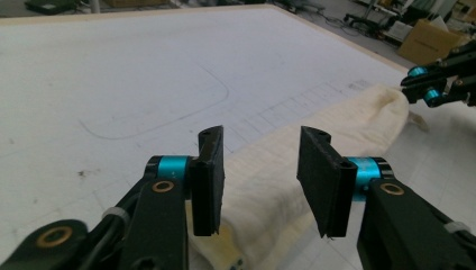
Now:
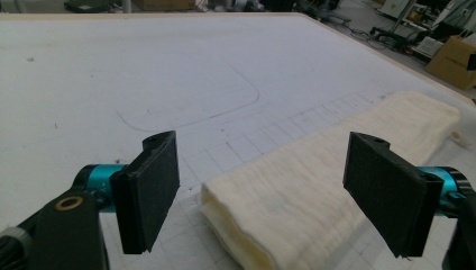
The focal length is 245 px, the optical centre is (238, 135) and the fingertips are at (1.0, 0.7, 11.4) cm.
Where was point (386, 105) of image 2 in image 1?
[353, 94]
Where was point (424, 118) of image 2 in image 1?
[386, 106]
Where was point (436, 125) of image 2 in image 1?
[395, 112]
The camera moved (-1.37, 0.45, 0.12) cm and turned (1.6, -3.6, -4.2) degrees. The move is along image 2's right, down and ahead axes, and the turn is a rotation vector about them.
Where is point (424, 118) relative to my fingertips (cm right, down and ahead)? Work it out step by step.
Same point in image 1: (386, 106)
Lens distortion: small, but there's too little parallax to triangulate reliably
Depth ~ 24.9 cm
Right of the camera ~ 19.2 cm
Down from the camera ~ -1.7 cm
From the fingertips = (right, down, depth) - fingertips = (19.2, -1.7, 24.9) - (1.0, 0.7, 11.4) = (18.2, -2.4, 13.5) cm
If I closed now, would that point be between the fingertips? no
